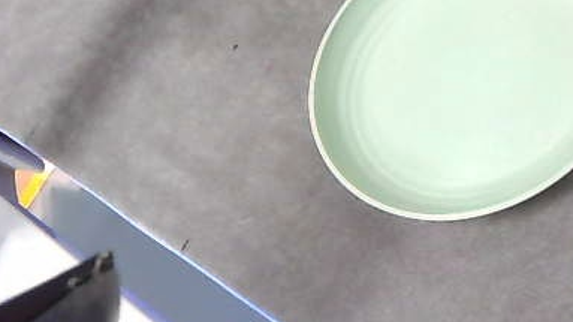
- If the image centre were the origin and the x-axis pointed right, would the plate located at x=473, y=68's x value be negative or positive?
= positive
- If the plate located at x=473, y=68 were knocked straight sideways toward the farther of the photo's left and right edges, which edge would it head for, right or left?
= left
